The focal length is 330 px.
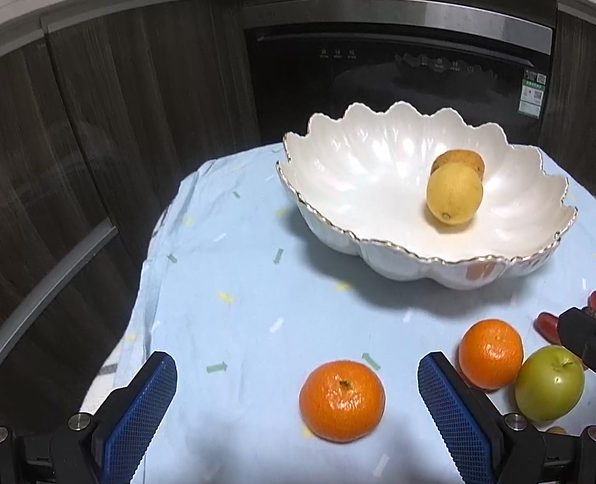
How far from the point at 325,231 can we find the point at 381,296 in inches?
2.70

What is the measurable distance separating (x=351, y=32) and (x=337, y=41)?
33 mm

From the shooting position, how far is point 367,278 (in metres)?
0.254

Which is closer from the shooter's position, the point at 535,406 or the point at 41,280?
the point at 535,406

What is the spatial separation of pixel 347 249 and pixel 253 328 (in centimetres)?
8.7

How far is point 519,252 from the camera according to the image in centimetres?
23.7

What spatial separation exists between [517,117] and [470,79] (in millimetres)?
109

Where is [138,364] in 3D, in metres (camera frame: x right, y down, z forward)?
(-0.113, 0.085, 0.197)

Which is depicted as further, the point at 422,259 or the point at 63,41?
the point at 63,41

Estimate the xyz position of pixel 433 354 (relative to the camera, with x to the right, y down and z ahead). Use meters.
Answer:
(0.048, 0.039, 0.102)

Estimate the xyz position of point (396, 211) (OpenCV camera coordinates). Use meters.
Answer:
(0.097, -0.030, 0.308)

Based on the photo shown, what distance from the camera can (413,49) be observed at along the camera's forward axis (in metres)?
0.473

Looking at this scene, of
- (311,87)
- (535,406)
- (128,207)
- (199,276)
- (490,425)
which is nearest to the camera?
(490,425)

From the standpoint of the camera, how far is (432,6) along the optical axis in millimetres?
401

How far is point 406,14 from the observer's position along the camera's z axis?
43.2cm

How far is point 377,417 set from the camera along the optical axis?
0.148m

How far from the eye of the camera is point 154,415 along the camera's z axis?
83 millimetres

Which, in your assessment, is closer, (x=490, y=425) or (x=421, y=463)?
(x=490, y=425)

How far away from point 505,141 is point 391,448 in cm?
34.8

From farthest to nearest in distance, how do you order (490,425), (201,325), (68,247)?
(68,247) > (201,325) > (490,425)

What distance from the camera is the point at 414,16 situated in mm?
428

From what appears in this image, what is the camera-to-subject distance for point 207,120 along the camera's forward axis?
62.1 centimetres

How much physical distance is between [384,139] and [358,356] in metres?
0.273
